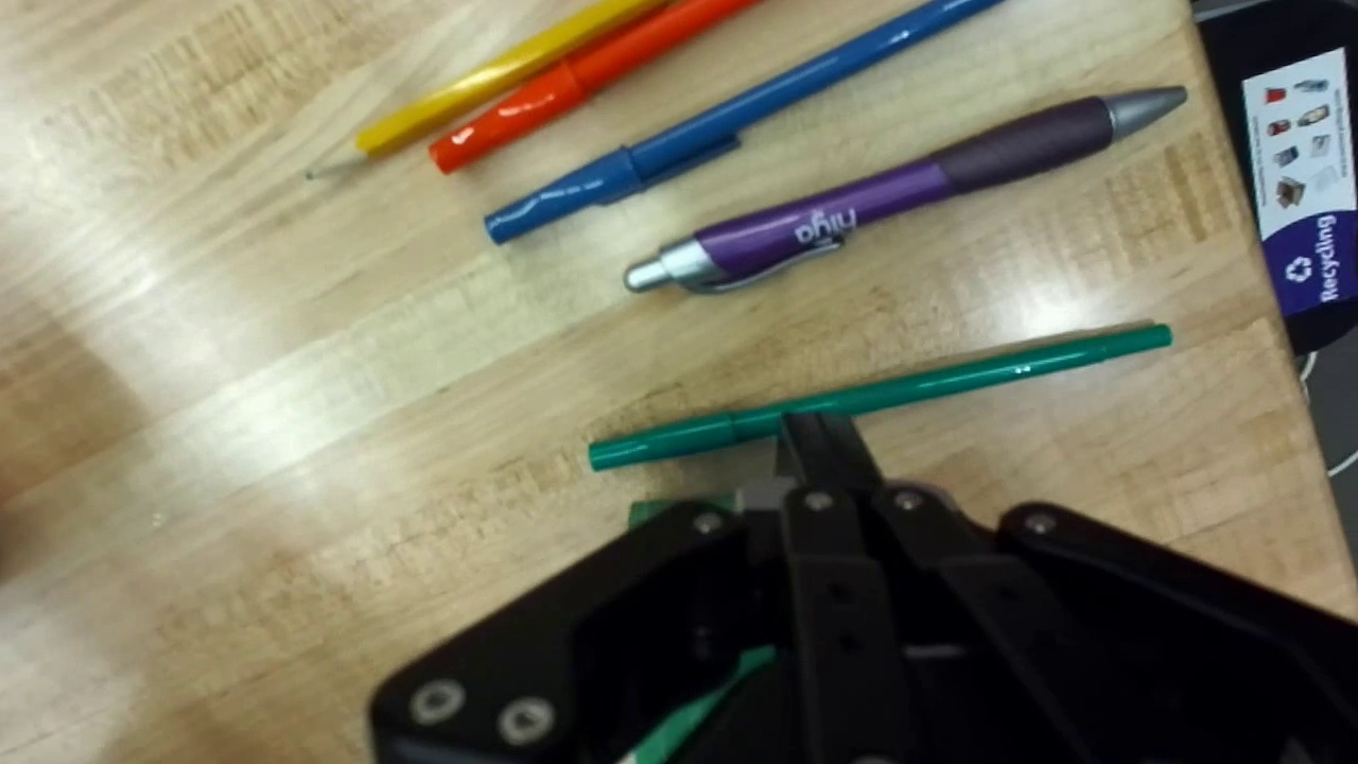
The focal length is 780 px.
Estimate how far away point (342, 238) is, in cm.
20.1
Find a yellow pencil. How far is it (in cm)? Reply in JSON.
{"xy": [498, 77], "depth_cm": 18.4}
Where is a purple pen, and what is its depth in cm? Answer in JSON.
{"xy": [838, 219], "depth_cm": 18.7}
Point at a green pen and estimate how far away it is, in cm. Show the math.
Position in the image: (912, 387)
Endpoints: (589, 459), (1169, 328)
Span in pixels = sqrt((1169 - 589)^2 + (459 - 328)^2) = 595 px
Real span ≈ 15.5 cm
Distance from the camera = focal length * real span / span in pixels = 780 * 15.5 / 595 = 20.3 cm
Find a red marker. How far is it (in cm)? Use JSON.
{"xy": [595, 75], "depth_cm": 18.3}
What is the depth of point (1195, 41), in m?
0.188
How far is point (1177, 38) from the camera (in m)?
0.186
